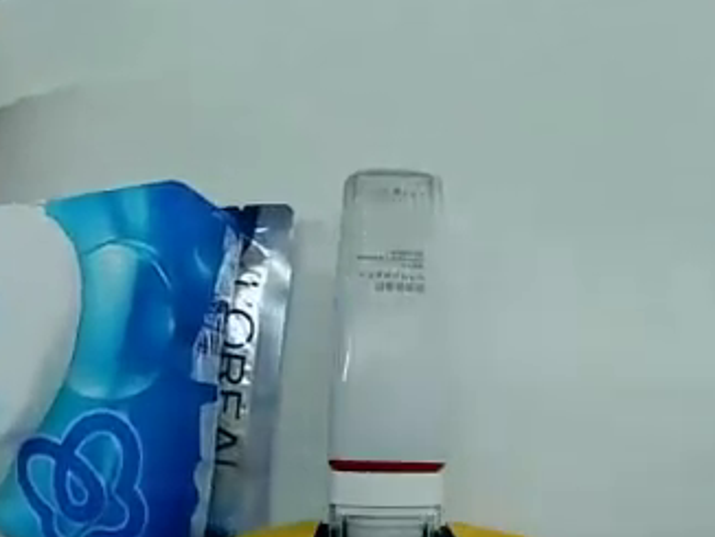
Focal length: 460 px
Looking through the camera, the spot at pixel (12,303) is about eight centimetres away.
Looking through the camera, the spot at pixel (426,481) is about nine centimetres away.
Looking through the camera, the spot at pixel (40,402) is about eight centimetres away.
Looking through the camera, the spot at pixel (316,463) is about thirteen centimetres away.
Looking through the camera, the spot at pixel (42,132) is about nineteen centimetres away.
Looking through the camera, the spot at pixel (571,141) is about seventeen centimetres away.
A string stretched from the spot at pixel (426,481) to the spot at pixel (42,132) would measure twenty-three centimetres.
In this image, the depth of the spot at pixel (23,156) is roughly eighteen centimetres.
